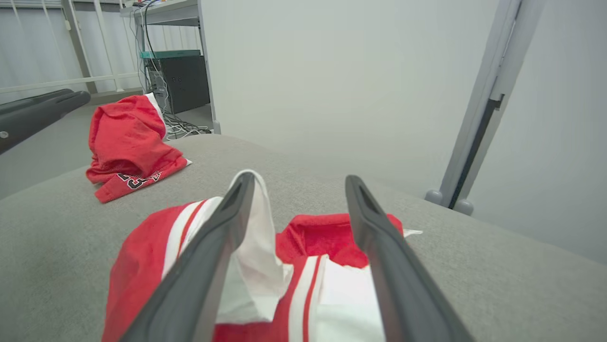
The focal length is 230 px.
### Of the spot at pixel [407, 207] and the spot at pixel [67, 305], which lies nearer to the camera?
spot at pixel [67, 305]

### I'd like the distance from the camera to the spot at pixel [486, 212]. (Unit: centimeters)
54.2

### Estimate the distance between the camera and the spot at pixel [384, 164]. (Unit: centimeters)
66.1

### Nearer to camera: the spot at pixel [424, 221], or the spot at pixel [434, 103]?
spot at pixel [424, 221]

